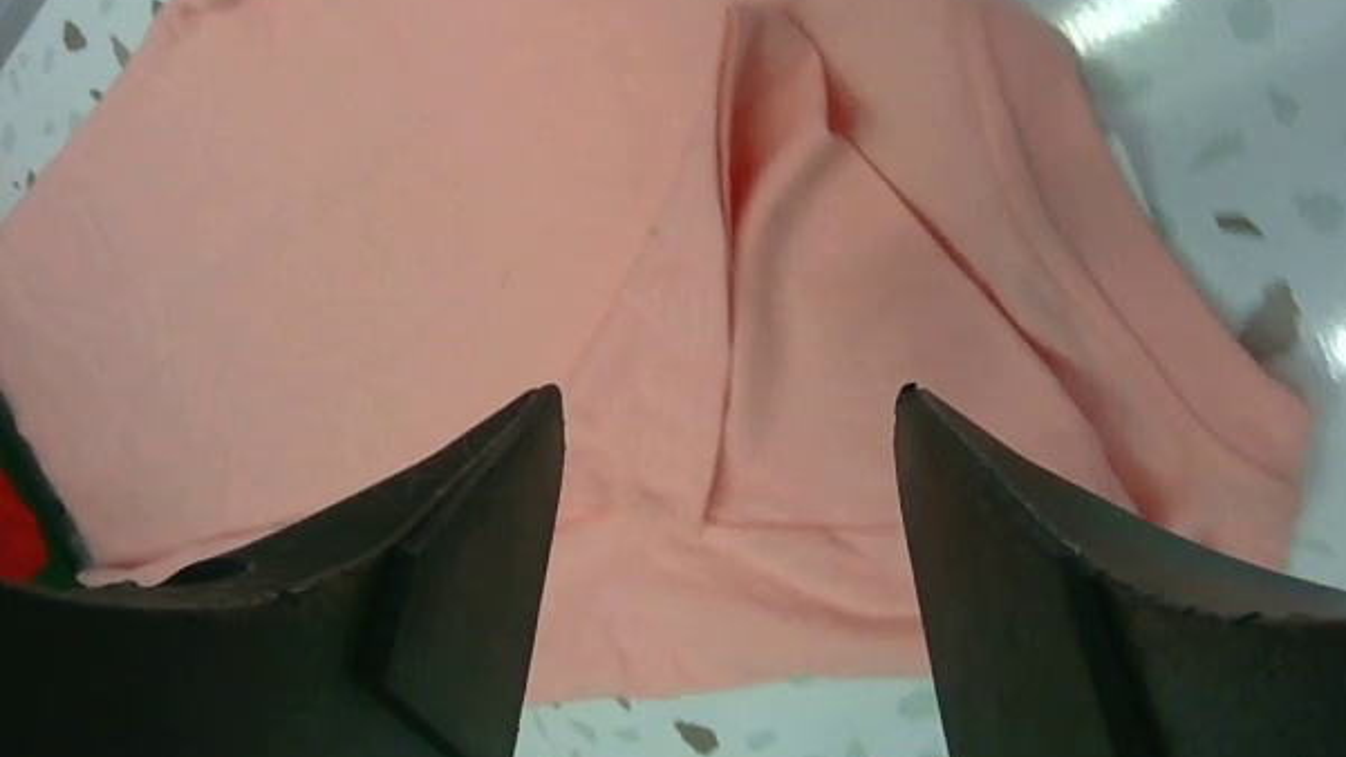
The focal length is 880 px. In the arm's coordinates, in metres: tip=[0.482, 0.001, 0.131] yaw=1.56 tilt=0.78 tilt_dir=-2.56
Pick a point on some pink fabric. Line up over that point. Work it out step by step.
Pink fabric: pixel (574, 70)
Where the gripper would land: (935, 271)
Gap right in the image ≈ -0.124 m
Gap up in the image ≈ 0.055 m
Image right, in the arm's axes = (cos(yaw), sin(yaw)) = (cos(1.56), sin(1.56)) = (0.011, 1.000)
Image up, in the arm's axes = (-sin(yaw), cos(yaw)) = (-1.000, 0.011)
Move = gap right * image right + gap up * image up = -0.124 * (0.011, 1.000) + 0.055 * (-1.000, 0.011) = (-0.056, -0.123) m
Goal = tip + move = (0.482, 0.001) + (-0.056, -0.123) = (0.426, -0.122) m
Length of the move = sqrt((-0.056)^2 + (-0.123)^2) = 0.135 m
Lined up before the move (within 0.02 m)? 0.135 >= 0.02, so no
